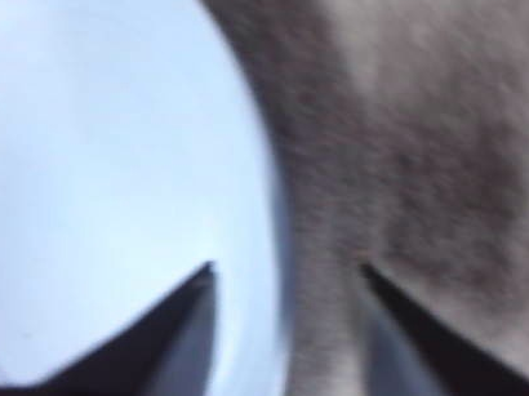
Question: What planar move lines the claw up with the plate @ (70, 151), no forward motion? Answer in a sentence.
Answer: The lateral and vertical move bringing the gripper in line with the plate @ (70, 151) is 68 mm left and 10 mm up.

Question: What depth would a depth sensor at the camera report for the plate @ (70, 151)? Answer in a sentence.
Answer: From the viewpoint of this photo, the plate @ (70, 151) is 182 mm away.

